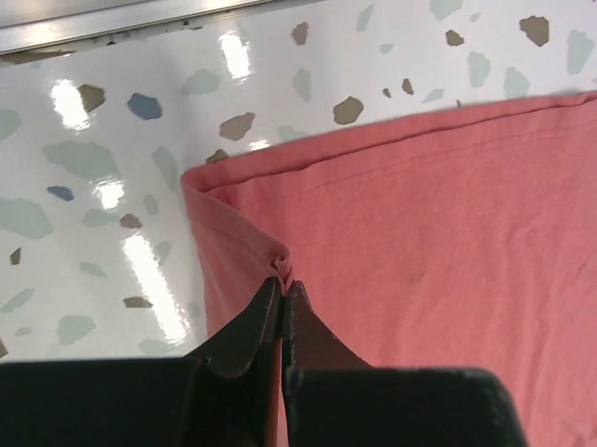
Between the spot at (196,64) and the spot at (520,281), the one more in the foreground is the spot at (196,64).
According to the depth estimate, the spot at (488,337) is 32 centimetres from the camera.
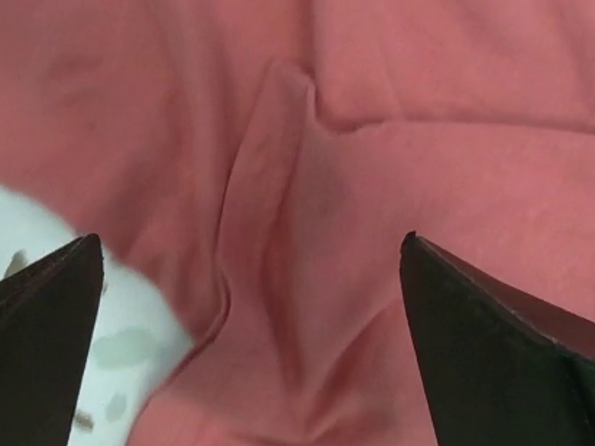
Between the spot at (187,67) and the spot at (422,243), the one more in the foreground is the spot at (422,243).
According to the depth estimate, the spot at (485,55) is 19 centimetres from the camera.
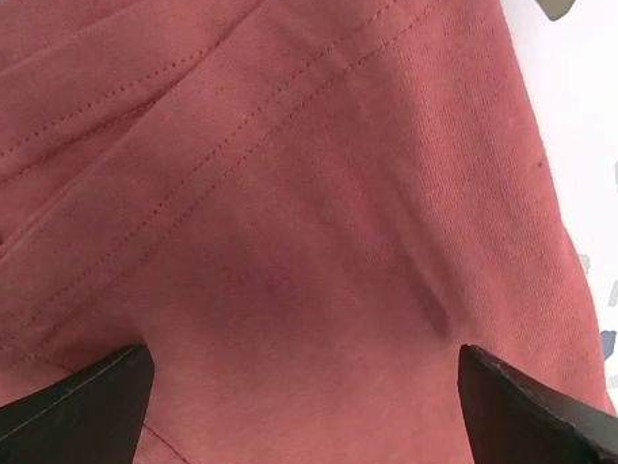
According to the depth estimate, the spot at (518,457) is 10 centimetres from the camera.
